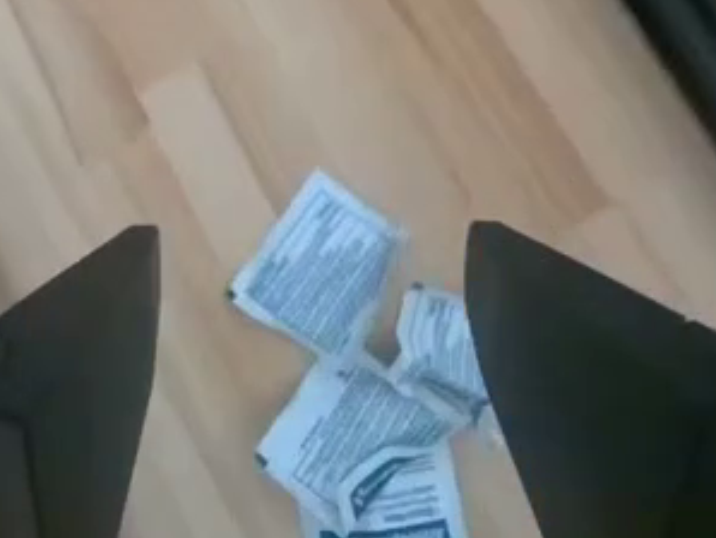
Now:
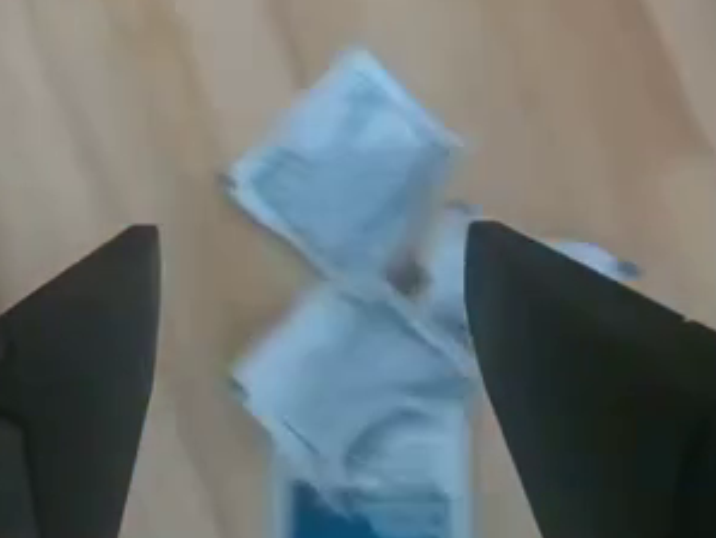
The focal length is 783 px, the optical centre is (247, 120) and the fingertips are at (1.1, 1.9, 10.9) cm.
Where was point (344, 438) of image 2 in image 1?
[349, 487]
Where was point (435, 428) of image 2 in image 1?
[426, 468]
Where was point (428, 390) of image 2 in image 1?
[416, 437]
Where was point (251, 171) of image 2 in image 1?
[247, 283]
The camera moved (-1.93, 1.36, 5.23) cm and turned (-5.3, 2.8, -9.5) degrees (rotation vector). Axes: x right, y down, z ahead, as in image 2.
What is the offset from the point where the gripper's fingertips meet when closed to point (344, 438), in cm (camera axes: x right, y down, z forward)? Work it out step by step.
In image 1: (349, 487)
Lens distortion: small
Corrected for the turn = (349, 487) rotated by (5.3, -2.8, 9.5) degrees = (254, 409)
Disparity in x = 254 - 344 = -90 px
Pixels from centre = 254 - 247 = 7 px
Depth = (focal length · move right - pixels from centre · move ahead) / disparity = (783 · (-1.93) - 7 · 5.23) / (-90) = (-1511.19 - 36.61) / (-90) = -1547.8 / (-90) = 17.2 cm
Right of the camera = (x - centre x) · depth / focal length = (344 - 247) · 17.2 / 783 = 2.1 cm
Down from the camera = (y - centre y) · depth / focal length = (438 - 120) · 17.2 / 783 = 7.0 cm
From the fingertips = (right, down, depth) - fingertips = (2.1, 7.0, 17.2) - (1.1, 1.9, 10.9) = (1.0, 5.1, 6.3) cm
Would closing now pinch that exact spot? no
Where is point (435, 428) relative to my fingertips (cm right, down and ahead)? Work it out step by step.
In image 1: (426, 468)
Lens distortion: small
Corrected for the turn = (426, 468) rotated by (5.3, -2.8, 9.5) degrees = (329, 403)
Disparity in x = 329 - 435 = -106 px
Pixels from centre = 329 - 247 = 82 px
Depth = (focal length · move right - pixels from centre · move ahead) / disparity = (783 · (-1.93) - 82 · 5.23) / (-106) = (-1511.19 - 428.86) / (-106) = -1940.05 / (-106) = 18.3 cm
Right of the camera = (x - centre x) · depth / focal length = (435 - 247) · 18.3 / 783 = 4.4 cm
Down from the camera = (y - centre y) · depth / focal length = (428 - 120) · 18.3 / 783 = 7.2 cm
From the fingertips = (right, down, depth) - fingertips = (4.4, 7.2, 18.3) - (1.1, 1.9, 10.9) = (3.3, 5.3, 7.4) cm
Would closing now pinch that exact spot? no
